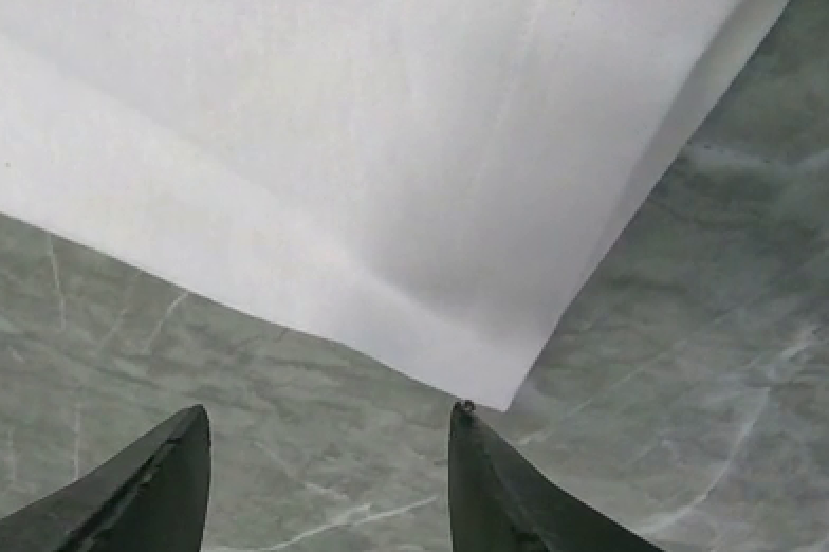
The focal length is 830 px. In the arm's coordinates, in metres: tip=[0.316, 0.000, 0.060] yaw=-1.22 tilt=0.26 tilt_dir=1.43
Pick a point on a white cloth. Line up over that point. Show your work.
White cloth: pixel (354, 77)
Spot straight below the gripper: (378, 279)
Error right in the image ≈ -0.006 m
Error up in the image ≈ 0.044 m
Image right, in the arm's axes = (cos(yaw), sin(yaw)) = (cos(-1.22), sin(-1.22)) = (0.344, -0.939)
Image up, in the arm's axes = (-sin(yaw), cos(yaw)) = (0.939, 0.344)
Move = error right × image right + error up × image up = -0.006 × (0.344, -0.939) + 0.044 × (0.939, 0.344) = (0.039, 0.021) m
Goal = tip + move = (0.316, 0.000) + (0.039, 0.021) = (0.355, 0.021) m
Length of the move = √(0.039² + 0.021²) = 0.044 m
Lined up to begin with (within 0.02 m)? 0.044 ≥ 0.02, so no
